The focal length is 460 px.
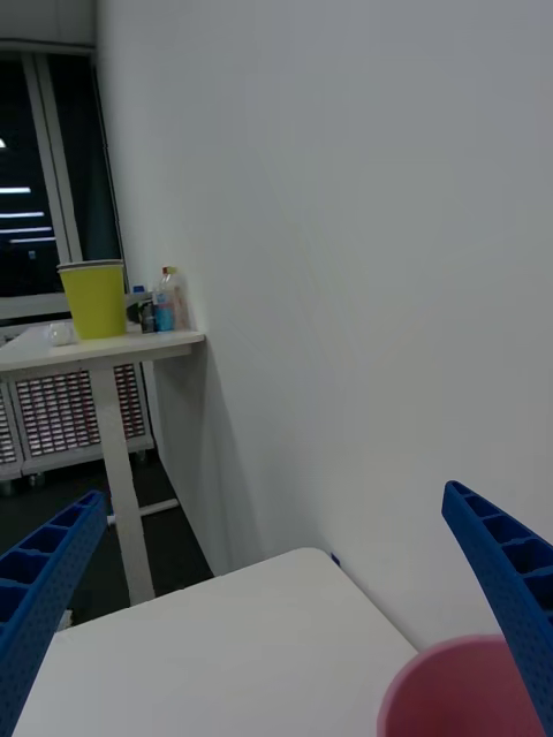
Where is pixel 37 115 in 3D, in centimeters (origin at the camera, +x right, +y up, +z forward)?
(-152.4, 166.7, 290.5)

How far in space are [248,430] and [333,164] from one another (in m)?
0.678

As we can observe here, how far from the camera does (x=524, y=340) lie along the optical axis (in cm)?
36.1

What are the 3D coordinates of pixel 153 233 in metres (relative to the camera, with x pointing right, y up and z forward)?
(-0.499, 0.586, 1.906)

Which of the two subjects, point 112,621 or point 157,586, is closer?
point 112,621

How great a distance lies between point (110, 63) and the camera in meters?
2.319

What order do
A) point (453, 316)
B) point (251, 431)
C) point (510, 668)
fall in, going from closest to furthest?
point (510, 668)
point (453, 316)
point (251, 431)

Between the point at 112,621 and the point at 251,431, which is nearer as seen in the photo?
the point at 112,621

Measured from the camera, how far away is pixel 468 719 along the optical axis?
0.959 ft

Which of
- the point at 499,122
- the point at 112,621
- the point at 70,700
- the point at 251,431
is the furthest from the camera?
the point at 251,431

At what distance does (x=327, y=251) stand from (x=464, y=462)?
335 mm

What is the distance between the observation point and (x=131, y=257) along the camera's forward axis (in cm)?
273.2

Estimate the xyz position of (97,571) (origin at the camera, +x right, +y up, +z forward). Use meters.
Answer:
(-0.822, -0.942, 2.113)

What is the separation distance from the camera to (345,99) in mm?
536

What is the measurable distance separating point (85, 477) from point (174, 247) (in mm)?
2115

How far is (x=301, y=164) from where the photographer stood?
2.168 feet

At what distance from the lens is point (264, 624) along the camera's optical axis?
61.4 cm

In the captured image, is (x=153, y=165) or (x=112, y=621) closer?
(x=112, y=621)

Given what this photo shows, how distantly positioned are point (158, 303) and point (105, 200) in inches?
84.29

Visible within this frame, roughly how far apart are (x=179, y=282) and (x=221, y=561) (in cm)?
104.1

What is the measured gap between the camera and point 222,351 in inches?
47.35

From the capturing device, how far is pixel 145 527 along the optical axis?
96.10 inches

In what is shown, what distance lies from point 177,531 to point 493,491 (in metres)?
2.196
